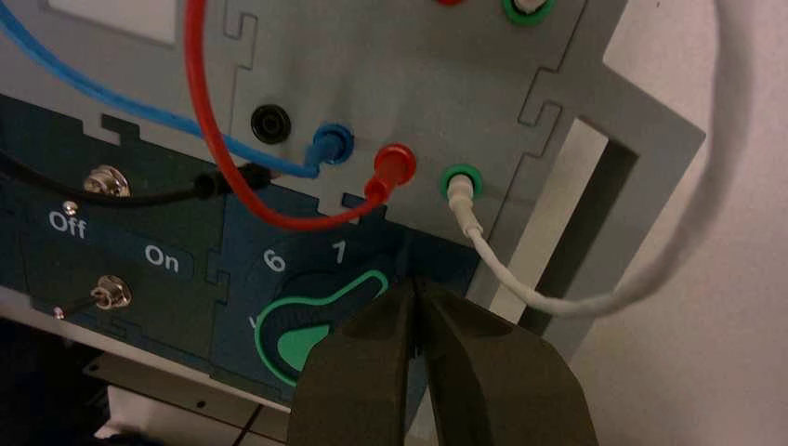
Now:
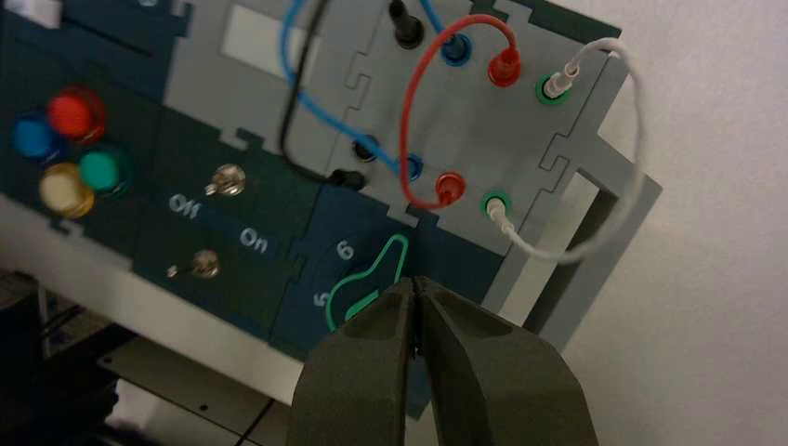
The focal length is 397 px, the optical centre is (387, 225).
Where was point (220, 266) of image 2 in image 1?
[130, 293]
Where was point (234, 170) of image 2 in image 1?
[109, 175]
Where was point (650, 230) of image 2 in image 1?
hidden
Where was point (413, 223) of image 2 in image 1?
[354, 218]
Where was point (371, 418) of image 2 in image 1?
on the gripper
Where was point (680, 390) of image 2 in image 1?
[716, 360]
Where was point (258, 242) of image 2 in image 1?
[167, 260]
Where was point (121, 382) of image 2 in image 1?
[111, 388]
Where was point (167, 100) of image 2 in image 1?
[4, 87]
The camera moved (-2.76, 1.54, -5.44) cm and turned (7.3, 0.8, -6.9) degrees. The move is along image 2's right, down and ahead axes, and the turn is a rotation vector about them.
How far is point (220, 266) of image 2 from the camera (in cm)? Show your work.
Same point in image 1: (130, 293)
Lens distortion: small
Without the rotation = (130, 293) rotated by (-7.3, -0.8, 6.9) degrees = (106, 314)
Disparity in x = 106 - 220 = -114 px
Pixels from centre = 106 - 387 = -281 px
Depth = (focal length * move right - pixels from centre * move ahead) / disparity = (397 * (-2.76) - (-281) * (-5.44)) / (-114) = (-1095.72 - 1528.64) / (-114) = -2624.36 / (-114) = 23.0 cm
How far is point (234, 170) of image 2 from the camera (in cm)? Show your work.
Same point in image 1: (109, 175)
Lens distortion: small
Without the rotation = (109, 175) rotated by (-7.3, -0.8, 6.9) degrees = (109, 192)
Disparity in x = 109 - 234 = -125 px
Pixels from centre = 109 - 387 = -278 px
Depth = (focal length * move right - pixels from centre * move ahead) / disparity = (397 * (-2.76) - (-278) * (-5.44)) / (-125) = (-1095.72 - 1512.32) / (-125) = -2608.04 / (-125) = 20.9 cm
